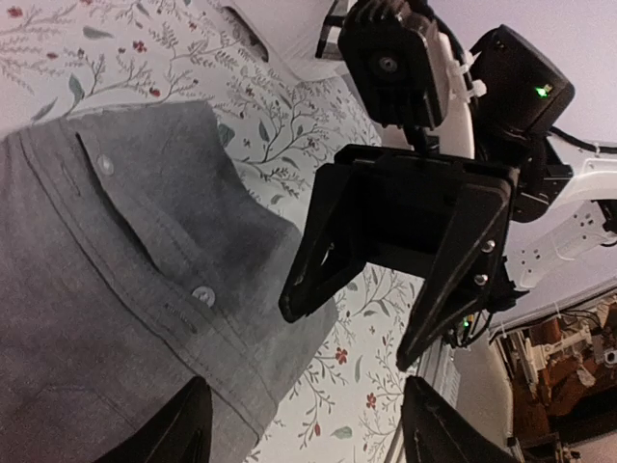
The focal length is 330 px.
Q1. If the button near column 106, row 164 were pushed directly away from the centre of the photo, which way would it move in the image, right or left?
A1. Left

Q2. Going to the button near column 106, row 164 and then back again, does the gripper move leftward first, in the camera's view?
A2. Yes

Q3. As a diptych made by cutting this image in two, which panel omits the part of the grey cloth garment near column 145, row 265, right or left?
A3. Right

